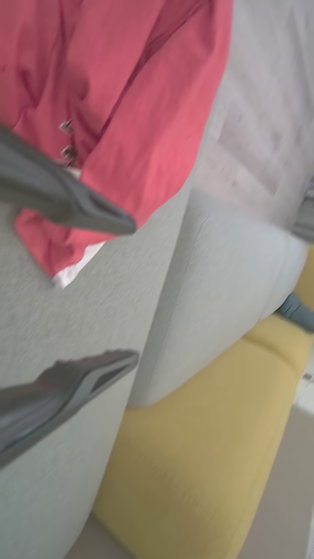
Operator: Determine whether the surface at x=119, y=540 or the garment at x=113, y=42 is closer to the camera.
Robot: garment at x=113, y=42
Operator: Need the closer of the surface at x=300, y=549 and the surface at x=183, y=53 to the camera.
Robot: surface at x=183, y=53
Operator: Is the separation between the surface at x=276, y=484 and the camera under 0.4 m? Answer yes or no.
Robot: no
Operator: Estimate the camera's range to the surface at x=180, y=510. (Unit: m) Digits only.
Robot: 0.616
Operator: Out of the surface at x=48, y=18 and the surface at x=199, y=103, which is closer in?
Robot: surface at x=48, y=18
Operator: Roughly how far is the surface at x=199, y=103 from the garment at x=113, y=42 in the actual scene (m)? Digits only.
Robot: 0.072
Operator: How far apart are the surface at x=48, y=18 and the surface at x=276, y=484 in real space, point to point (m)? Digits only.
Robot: 1.463
